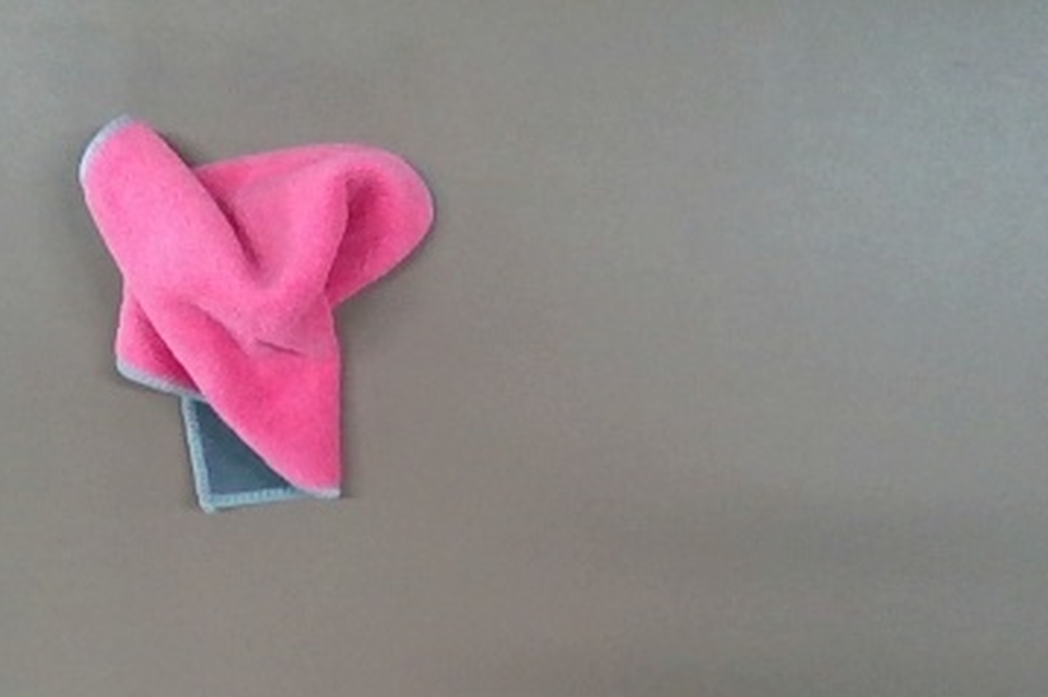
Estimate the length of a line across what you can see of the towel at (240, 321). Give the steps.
True size ≈ 16.9 cm
Edges: (220, 503), (260, 154)
Apparent size = √((260 − 220)² + (503 − 154)²) = 351 px
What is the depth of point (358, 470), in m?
0.571
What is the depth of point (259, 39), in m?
0.519
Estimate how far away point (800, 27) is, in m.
0.523
